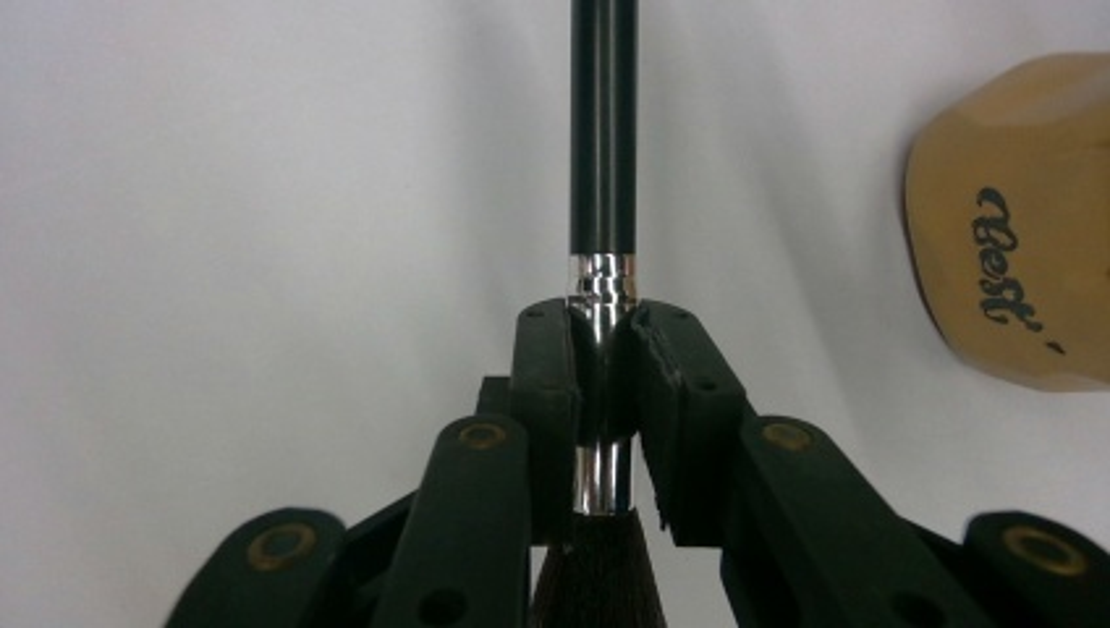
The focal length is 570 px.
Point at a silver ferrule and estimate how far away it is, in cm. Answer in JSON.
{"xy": [603, 273], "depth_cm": 8.7}
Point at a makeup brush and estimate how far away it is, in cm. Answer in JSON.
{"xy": [595, 590], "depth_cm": 8.2}
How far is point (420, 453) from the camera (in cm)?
15.2
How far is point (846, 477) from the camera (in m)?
0.063
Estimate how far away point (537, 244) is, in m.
0.151
